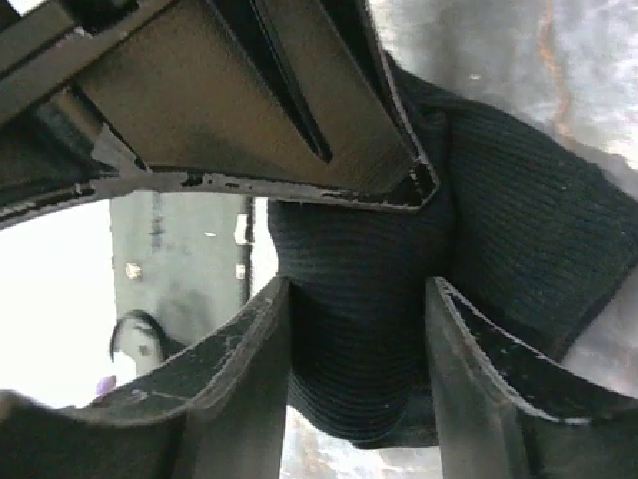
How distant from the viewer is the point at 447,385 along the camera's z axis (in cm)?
10.5

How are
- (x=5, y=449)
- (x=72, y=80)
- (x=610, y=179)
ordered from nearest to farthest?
(x=5, y=449) → (x=72, y=80) → (x=610, y=179)

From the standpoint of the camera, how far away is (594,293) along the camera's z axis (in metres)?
0.124

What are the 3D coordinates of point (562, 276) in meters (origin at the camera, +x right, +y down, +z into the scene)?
(0.057, 0.009, 0.127)

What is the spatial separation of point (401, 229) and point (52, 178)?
0.259 ft

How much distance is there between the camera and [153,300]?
0.289m

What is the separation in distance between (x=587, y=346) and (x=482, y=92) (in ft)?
0.230

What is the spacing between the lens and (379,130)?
134mm

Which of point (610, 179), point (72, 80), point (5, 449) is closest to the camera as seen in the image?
point (5, 449)

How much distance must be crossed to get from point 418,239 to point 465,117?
3.4cm

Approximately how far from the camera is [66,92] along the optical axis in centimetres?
9.1

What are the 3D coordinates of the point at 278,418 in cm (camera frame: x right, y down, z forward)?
(-0.8, 3.5, 11.2)

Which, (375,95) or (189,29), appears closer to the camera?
(189,29)

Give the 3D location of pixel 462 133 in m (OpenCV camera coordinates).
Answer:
(0.037, -0.027, 0.140)

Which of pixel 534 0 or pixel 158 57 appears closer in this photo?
pixel 158 57

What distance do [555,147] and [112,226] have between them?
24.2 centimetres

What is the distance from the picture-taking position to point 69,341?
38.9 cm

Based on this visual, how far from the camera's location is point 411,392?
0.493 ft

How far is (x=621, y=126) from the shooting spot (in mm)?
119

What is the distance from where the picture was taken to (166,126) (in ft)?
0.345

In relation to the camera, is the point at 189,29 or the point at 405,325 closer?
the point at 189,29

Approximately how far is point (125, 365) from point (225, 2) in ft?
0.868

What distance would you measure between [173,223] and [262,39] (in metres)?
0.164
